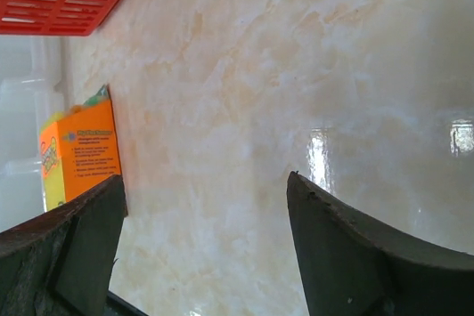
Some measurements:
fingertip-to-orange box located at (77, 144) lateral offset (cm):
left: 14
the orange box distance along gripper axis (cm):
15
